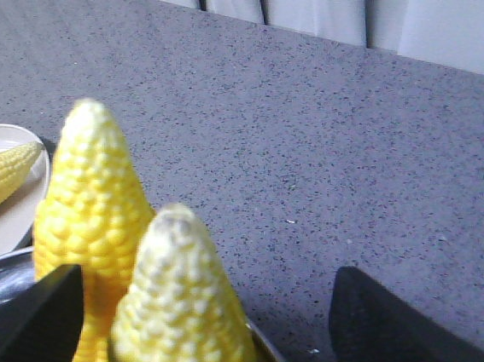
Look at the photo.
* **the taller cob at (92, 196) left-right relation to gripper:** left
